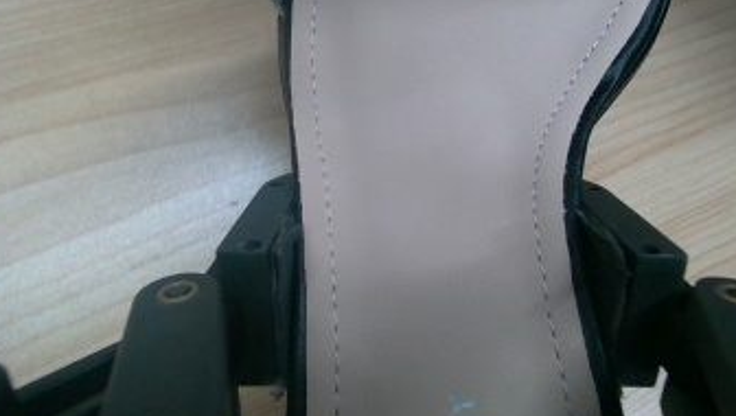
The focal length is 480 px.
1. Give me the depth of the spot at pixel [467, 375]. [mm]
Close to 78 mm.
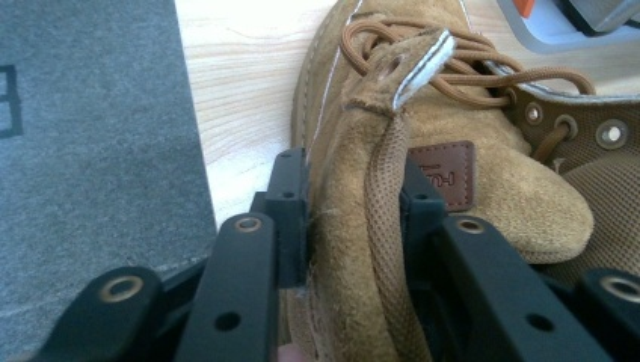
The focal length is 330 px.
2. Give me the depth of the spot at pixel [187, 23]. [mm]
Close to 232 mm.
